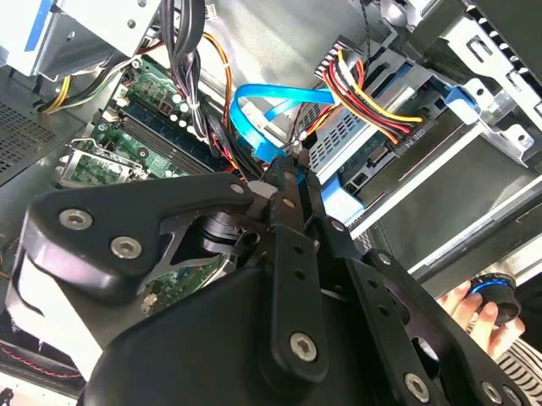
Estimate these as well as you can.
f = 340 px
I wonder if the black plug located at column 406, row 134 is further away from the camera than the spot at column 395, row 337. yes
